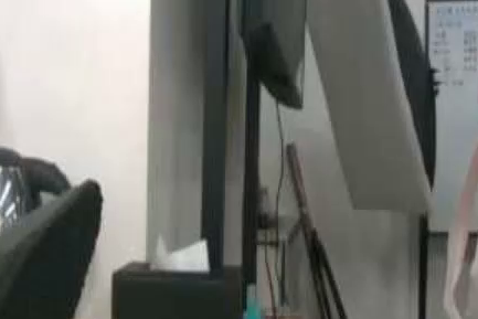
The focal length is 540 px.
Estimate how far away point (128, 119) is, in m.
0.959
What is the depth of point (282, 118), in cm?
322.1
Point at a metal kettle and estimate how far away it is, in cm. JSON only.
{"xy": [0, 185], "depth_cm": 85.6}
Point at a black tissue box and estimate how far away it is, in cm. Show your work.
Pixel: (166, 312)
Edge pixels: (113, 306), (241, 311)
Apparent span = sqrt((241 - 113)^2 + (311 - 306)^2) = 128 px
Actual span ≈ 20.0 cm
Distance from the camera = focal length * actual span / apparent span = 540 * 20.0 / 128 = 84.4 cm
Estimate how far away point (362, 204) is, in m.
2.218
